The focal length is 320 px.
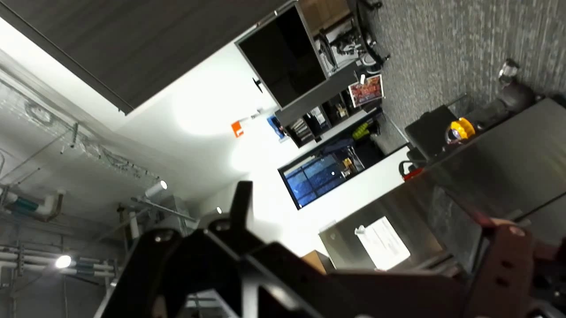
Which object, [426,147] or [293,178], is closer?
[426,147]

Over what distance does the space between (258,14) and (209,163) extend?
4131 mm

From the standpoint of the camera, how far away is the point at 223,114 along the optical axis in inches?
166.70

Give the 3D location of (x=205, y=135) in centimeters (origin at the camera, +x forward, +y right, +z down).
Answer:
(438.0, -105.3, -31.4)

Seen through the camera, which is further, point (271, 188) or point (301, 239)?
point (271, 188)

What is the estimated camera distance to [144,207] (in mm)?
4663

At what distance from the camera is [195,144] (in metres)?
4.412

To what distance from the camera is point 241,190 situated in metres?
0.141

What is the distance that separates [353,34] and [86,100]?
3194mm

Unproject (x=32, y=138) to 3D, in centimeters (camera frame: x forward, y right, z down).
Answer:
(333.6, -258.3, -21.1)

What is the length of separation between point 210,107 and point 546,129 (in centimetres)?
334.1

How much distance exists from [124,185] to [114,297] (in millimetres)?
4622

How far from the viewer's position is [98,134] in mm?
3756

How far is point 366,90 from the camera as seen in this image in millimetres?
4591

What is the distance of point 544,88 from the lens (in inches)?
73.07

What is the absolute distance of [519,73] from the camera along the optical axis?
1.970 metres

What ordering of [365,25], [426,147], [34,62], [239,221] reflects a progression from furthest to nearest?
[365,25]
[34,62]
[426,147]
[239,221]
